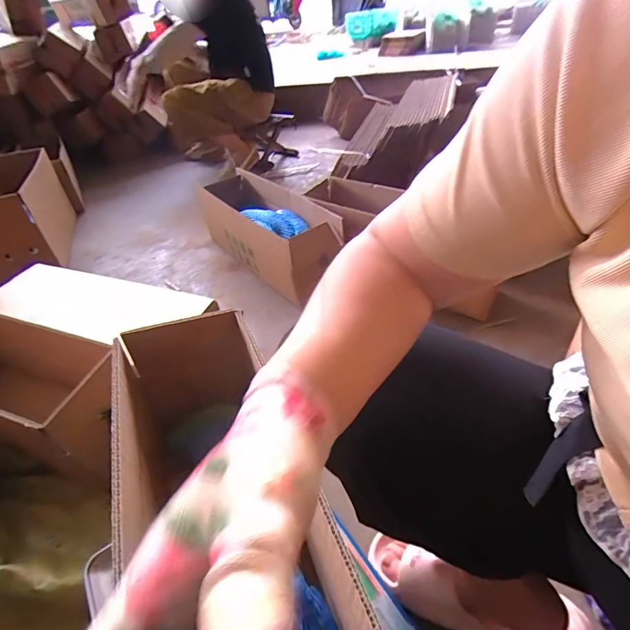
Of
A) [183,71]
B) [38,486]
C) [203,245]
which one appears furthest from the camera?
[183,71]

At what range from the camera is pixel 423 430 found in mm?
468

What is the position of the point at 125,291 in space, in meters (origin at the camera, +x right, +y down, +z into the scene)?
(-0.416, -0.052, 0.857)

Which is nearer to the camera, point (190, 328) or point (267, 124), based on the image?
point (190, 328)

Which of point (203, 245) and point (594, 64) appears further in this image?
point (203, 245)

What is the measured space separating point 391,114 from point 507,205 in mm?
1353

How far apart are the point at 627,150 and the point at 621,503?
0.786ft

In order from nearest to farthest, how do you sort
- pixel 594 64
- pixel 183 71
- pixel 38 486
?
pixel 594 64
pixel 38 486
pixel 183 71

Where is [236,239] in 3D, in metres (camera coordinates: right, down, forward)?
(-0.212, -0.205, 1.060)

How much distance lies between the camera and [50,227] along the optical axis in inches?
57.45

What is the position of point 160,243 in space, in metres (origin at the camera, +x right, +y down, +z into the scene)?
(-0.514, -0.239, 1.300)

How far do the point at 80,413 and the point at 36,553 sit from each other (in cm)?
22.3

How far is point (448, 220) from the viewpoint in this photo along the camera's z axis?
0.246 metres

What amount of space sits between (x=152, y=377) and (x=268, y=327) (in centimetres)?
49.1

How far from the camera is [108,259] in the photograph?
48.68 inches

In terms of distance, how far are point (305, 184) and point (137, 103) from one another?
802 mm

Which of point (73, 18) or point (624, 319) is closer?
point (624, 319)

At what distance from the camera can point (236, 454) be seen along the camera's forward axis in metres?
0.154

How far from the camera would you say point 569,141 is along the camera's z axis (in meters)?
0.174

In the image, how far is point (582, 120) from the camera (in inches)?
6.56

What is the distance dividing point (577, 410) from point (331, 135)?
6.394 ft

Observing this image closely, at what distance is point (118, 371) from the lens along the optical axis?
432 mm

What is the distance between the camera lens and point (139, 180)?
5.653 feet
